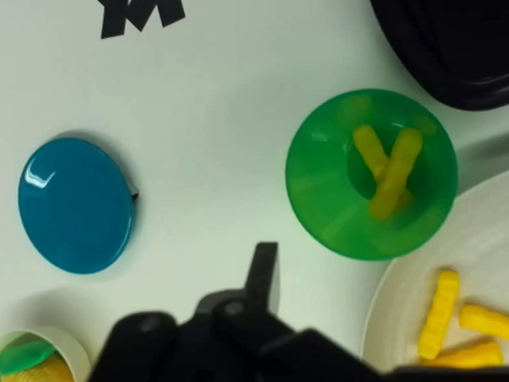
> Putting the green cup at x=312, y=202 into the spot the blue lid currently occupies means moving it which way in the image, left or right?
left
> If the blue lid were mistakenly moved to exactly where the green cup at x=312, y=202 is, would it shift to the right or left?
right
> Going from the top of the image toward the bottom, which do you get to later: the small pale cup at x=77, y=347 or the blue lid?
the small pale cup
